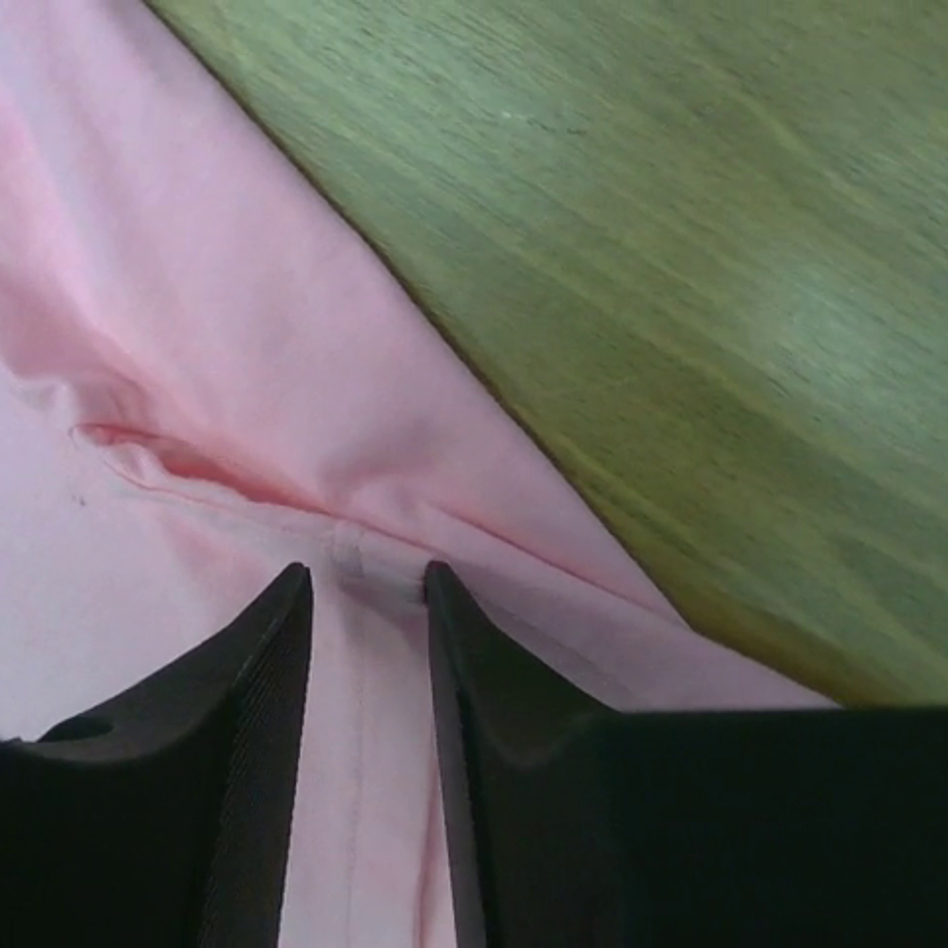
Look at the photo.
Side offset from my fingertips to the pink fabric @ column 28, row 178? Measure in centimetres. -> 7.4 cm to the left
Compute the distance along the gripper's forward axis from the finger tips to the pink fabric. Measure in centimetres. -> 7.7 cm
